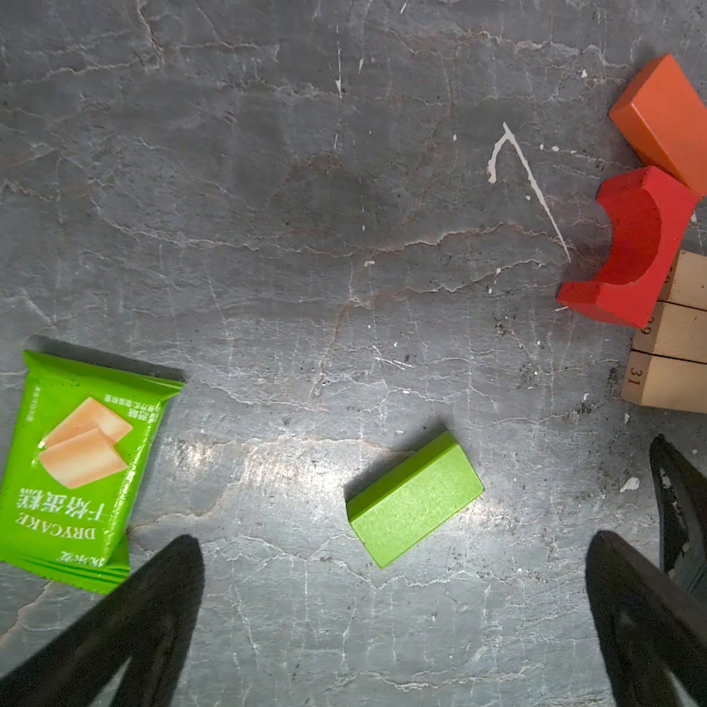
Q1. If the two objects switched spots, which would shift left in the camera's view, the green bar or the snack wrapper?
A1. the green bar

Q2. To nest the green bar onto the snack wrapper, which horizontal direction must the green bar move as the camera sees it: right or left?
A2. left

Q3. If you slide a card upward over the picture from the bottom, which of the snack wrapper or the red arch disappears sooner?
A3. the snack wrapper

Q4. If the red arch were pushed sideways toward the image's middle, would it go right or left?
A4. left

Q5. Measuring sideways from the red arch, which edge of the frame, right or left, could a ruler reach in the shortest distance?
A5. right

